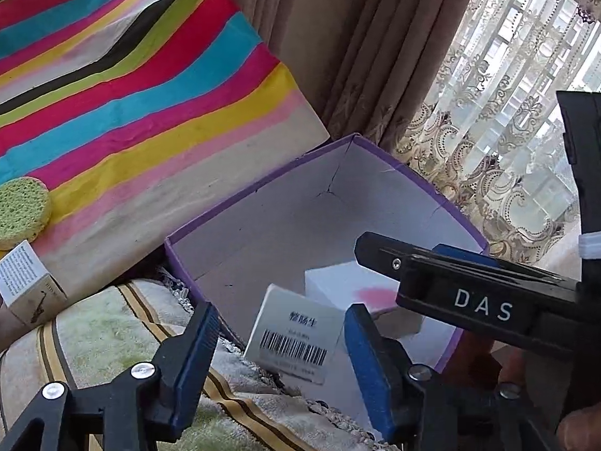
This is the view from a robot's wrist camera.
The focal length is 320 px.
Operator: Because of the green sponge, which side of the frame is the risky lane, left or right?
Robot: Left.
Operator: Starting from the middle of the photo, should the arm slide left or right to avoid the green sponge?
Robot: Right.
